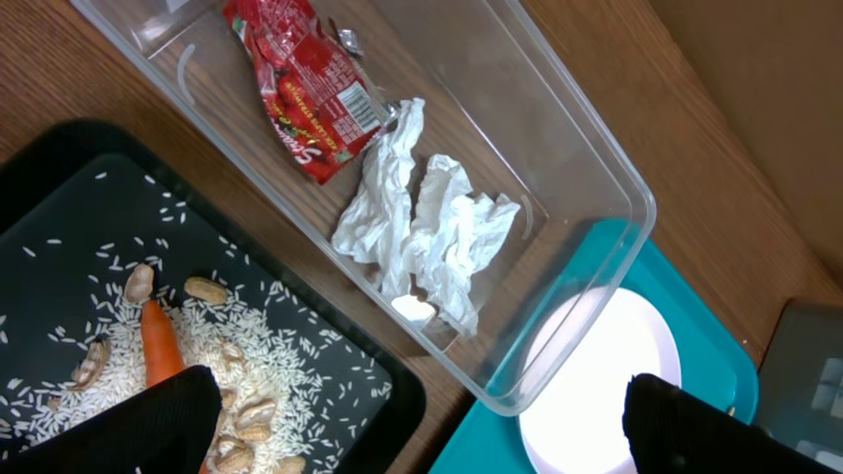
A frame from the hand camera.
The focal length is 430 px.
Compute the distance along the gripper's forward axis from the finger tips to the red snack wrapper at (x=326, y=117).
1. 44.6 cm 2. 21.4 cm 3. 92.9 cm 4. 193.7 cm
2
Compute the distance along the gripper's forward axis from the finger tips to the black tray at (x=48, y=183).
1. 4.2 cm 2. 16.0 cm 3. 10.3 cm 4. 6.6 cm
2
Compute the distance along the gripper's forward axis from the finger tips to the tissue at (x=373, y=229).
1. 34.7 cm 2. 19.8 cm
2
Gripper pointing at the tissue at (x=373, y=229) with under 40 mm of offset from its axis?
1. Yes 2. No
2
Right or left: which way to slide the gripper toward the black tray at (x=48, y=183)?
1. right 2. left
2
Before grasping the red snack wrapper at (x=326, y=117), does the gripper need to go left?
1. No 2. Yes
2
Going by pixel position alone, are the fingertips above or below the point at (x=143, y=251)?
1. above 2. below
2
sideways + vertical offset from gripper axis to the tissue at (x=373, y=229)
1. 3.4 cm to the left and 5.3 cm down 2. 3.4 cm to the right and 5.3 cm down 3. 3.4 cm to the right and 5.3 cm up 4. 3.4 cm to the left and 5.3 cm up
1
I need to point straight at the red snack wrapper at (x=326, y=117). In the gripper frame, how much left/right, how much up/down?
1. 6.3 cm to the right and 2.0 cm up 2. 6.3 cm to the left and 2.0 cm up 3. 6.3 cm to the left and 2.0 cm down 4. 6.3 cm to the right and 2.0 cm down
2
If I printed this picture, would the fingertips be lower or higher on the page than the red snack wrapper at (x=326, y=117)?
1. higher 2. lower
2
